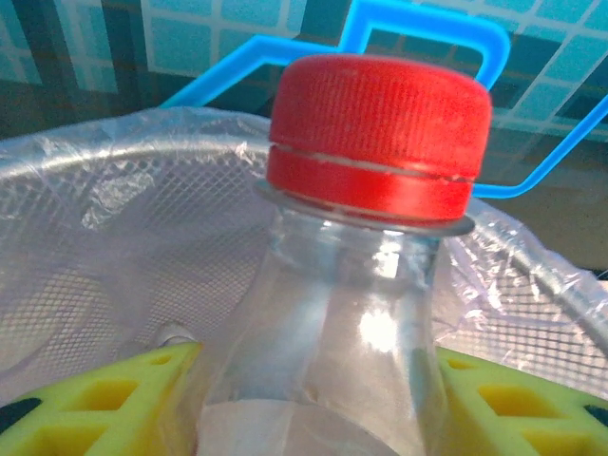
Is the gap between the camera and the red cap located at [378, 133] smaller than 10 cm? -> Yes
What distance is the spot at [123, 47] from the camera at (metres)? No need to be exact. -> Looks like 0.21 m.
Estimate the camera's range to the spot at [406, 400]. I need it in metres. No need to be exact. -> Looks like 0.07 m.
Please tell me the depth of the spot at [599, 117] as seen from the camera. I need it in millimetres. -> Estimated at 300 mm.
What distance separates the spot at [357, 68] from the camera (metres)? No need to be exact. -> Looks like 0.06 m.
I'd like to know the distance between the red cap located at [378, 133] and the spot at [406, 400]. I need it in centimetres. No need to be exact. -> Approximately 5 cm.
